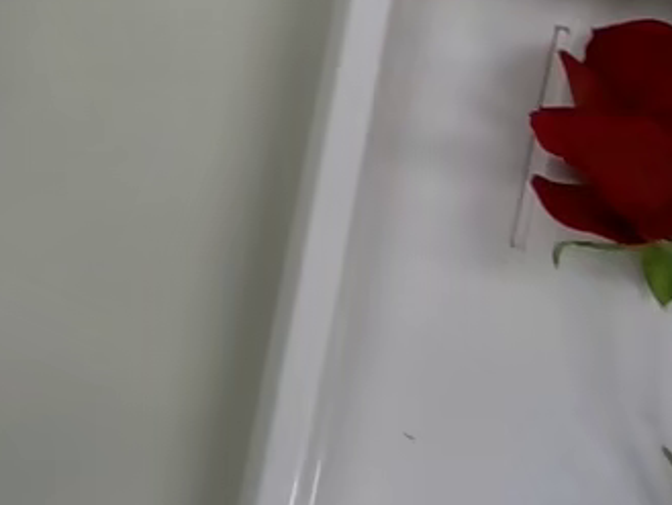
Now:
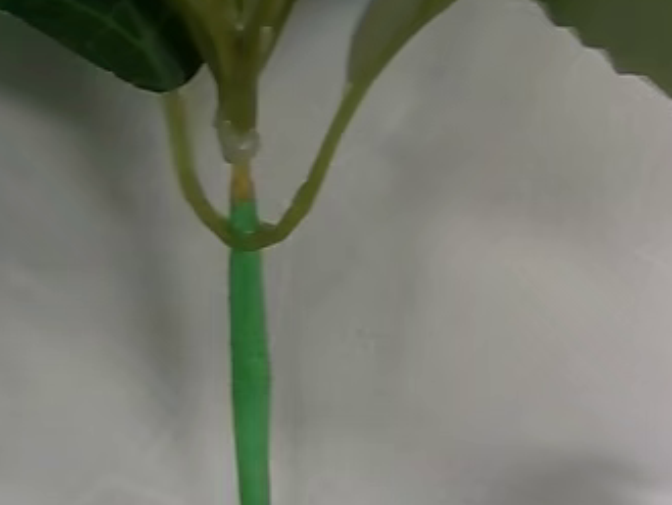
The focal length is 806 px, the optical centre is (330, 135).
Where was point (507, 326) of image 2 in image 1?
out of view
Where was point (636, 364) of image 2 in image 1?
[2, 22]
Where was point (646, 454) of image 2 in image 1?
[15, 58]
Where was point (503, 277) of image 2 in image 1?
out of view
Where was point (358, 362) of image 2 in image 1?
out of view
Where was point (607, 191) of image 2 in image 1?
out of view
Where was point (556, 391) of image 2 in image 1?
out of view
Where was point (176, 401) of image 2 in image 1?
out of view
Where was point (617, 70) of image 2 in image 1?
out of view
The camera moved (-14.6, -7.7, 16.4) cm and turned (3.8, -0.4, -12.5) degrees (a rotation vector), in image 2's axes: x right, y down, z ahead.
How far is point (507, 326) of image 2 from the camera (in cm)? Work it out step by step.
Match in image 1: out of view, so can't triangulate
Depth ~ 11.6 cm
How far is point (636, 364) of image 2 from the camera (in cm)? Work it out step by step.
Match in image 1: (2, 22)
Lens distortion: small
Without the rotation = (2, 22) rotated by (-3.8, 0.4, 12.5) degrees = (38, 9)
Shift in x = 38 - 636 = -598 px
Pixels from centre = 38 - 330 = -292 px
Depth = (focal length * move right - pixels from centre * move ahead) / shift = (806 * (-14.6) - (-292) * 16.4) / (-598) = (-11767.6 - (-4788.8)) / (-598) = -6978.8 / (-598) = 11.7 cm
